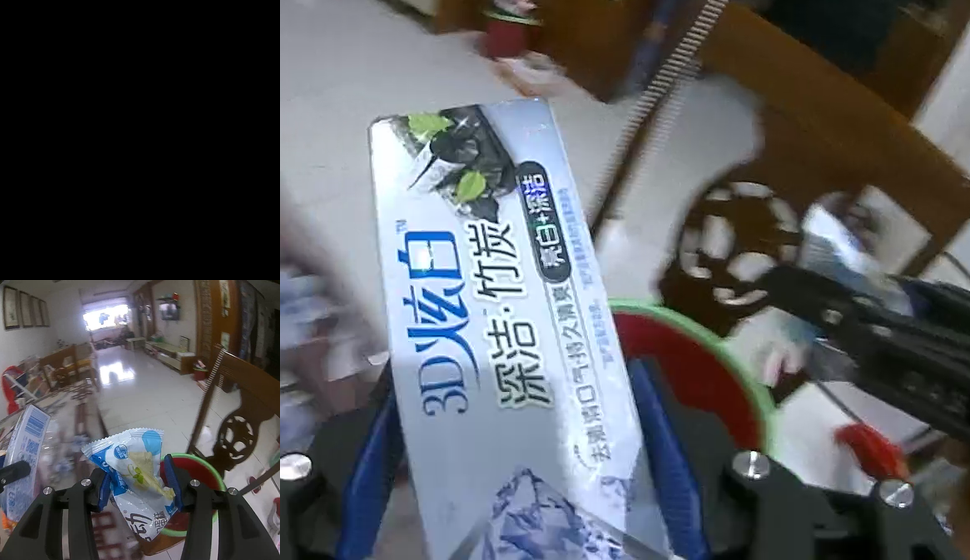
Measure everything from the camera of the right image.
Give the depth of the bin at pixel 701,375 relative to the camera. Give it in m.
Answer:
Roughly 0.536m.
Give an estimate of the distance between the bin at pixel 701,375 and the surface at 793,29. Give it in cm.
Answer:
Roughly 366.0cm.
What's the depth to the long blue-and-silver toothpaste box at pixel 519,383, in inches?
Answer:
Roughly 3.6in.
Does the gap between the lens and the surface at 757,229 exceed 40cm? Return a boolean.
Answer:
True
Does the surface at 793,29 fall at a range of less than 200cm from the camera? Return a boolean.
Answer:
False
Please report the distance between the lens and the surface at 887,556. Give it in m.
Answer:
Roughly 0.060m.
